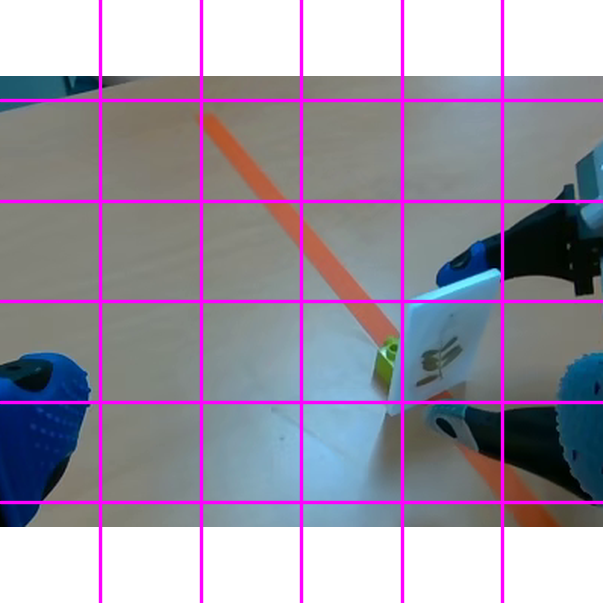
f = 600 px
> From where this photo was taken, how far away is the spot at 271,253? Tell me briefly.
46.4 cm.
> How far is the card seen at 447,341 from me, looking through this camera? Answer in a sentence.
It's about 33.8 cm away.
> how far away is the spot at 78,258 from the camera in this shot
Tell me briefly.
Approximately 45.0 cm.
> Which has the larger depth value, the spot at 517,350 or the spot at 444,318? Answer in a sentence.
The spot at 517,350 is further.
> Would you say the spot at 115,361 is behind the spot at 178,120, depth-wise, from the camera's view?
No
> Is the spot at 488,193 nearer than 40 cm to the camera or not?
No
